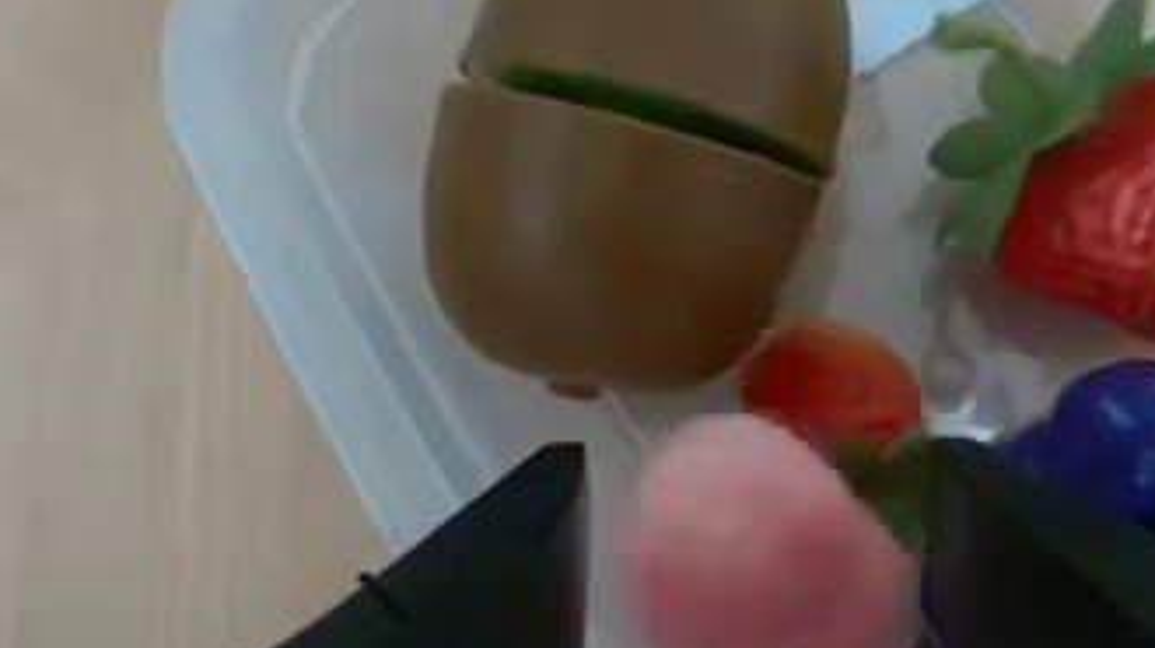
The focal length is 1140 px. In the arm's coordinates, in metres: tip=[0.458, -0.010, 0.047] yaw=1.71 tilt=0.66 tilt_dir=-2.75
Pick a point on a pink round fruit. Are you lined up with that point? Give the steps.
Pink round fruit: at (768, 558)
Where the gripper would land if lowered straight down: (758, 492)
Offset right in the image ≈ 0.001 m
Offset up in the image ≈ -0.007 m
Image right, in the arm's axes = (cos(yaw), sin(yaw)) = (cos(1.71), sin(1.71)) = (-0.139, 0.990)
Image up, in the arm's axes = (-sin(yaw), cos(yaw)) = (-0.990, -0.139)
Move = offset right × image right + offset up × image up = 0.001 × (-0.139, 0.990) + (-0.007) × (-0.990, -0.139) = (0.007, 0.002) m
Target = tip + move = (0.458, -0.010) + (0.007, 0.002) = (0.465, -0.008) m
Distance to move = √(0.007² + 0.002²) = 0.007 m
Lined up (within 0.02 m)? 0.007 < 0.02, so yes
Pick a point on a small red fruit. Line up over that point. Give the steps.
Small red fruit: at (834, 387)
Where the gripper would land if lowered straight down: (758, 492)
Offset right in the image ≈ 0.008 m
Offset up in the image ≈ 0.014 m
Image right, in the arm's axes = (cos(yaw), sin(yaw)) = (cos(1.71), sin(1.71)) = (-0.139, 0.990)
Image up, in the arm's axes = (-sin(yaw), cos(yaw)) = (-0.990, -0.139)
Move = offset right × image right + offset up × image up = 0.008 × (-0.139, 0.990) + 0.014 × (-0.990, -0.139) = (-0.015, 0.006) m
Target = tip + move = (0.458, -0.010) + (-0.015, 0.006) = (0.443, -0.004) m
Distance to move = √((-0.015)² + 0.006²) = 0.016 m
Lined up to begin with (within 0.02 m)? 0.016 < 0.02, so yes
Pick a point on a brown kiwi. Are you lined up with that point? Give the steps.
Brown kiwi: at (638, 113)
Where the gripper would land if lowered straight down: (758, 492)
Offset right in the image ≈ -0.012 m
Offset up in the image ≈ 0.040 m
Image right, in the arm's axes = (cos(yaw), sin(yaw)) = (cos(1.71), sin(1.71)) = (-0.139, 0.990)
Image up, in the arm's axes = (-sin(yaw), cos(yaw)) = (-0.990, -0.139)
Move = offset right × image right + offset up × image up = -0.012 × (-0.139, 0.990) + 0.040 × (-0.990, -0.139) = (-0.038, -0.017) m
Target = tip + move = (0.458, -0.010) + (-0.038, -0.017) = (0.420, -0.027) m
Distance to move = √((-0.038)² + (-0.017)²) = 0.042 m
Lined up (within 0.02 m)? 0.042 ≥ 0.02, so no
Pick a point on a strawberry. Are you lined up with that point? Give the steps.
Strawberry: at (1114, 201)
Where the gripper would land if lowered straight down: (758, 492)
Offset right in the image ≈ 0.041 m
Offset up in the image ≈ 0.035 m
Image right, in the arm's axes = (cos(yaw), sin(yaw)) = (cos(1.71), sin(1.71)) = (-0.139, 0.990)
Image up, in the arm's axes = (-sin(yaw), cos(yaw)) = (-0.990, -0.139)
Move = offset right × image right + offset up × image up = 0.041 × (-0.139, 0.990) + 0.035 × (-0.990, -0.139) = (-0.040, 0.036) m
Target = tip + move = (0.458, -0.010) + (-0.040, 0.036) = (0.418, 0.026) m
Distance to move = √((-0.040)² + 0.036²) = 0.054 m
Lined up (within 0.02 m)? 0.054 ≥ 0.02, so no
